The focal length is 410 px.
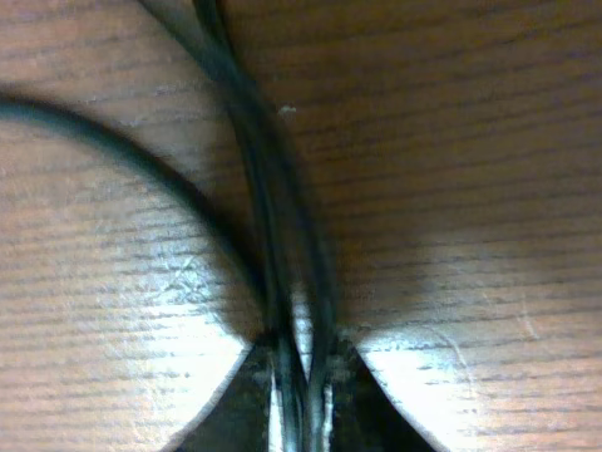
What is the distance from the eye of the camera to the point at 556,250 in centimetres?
8.4

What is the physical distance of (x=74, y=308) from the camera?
0.10m

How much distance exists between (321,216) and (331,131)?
1.8cm

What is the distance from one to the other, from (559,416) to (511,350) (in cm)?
2.3

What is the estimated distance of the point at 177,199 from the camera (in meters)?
0.09

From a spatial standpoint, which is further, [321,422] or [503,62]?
[321,422]

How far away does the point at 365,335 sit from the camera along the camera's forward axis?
0.310ft

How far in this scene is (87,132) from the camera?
84mm

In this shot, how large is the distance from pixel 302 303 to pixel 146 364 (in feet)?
0.15

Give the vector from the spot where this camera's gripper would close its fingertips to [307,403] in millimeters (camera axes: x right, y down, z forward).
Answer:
(4, 8, 3)

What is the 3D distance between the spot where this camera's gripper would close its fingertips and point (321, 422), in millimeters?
17

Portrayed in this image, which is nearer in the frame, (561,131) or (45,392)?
(561,131)

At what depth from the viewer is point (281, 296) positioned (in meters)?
0.09

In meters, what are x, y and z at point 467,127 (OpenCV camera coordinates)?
(0.032, -0.019, 0.078)

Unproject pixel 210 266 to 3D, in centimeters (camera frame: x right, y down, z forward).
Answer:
(-2.1, 0.9, 9.2)

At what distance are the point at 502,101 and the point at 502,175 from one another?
14mm

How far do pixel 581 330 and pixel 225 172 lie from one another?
85 millimetres

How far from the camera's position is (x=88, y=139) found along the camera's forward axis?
0.08 meters

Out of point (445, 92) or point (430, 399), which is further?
point (430, 399)

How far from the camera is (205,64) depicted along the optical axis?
0.254ft

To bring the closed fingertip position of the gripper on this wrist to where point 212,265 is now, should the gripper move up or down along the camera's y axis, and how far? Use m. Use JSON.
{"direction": "up", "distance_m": 0.026}

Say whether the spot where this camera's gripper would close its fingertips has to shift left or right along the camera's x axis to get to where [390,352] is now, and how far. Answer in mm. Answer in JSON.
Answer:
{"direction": "right", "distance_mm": 23}

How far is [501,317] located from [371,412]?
45mm

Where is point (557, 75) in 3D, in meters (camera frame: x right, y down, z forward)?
(0.046, -0.027, 0.074)

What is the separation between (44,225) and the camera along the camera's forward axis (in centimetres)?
9.2
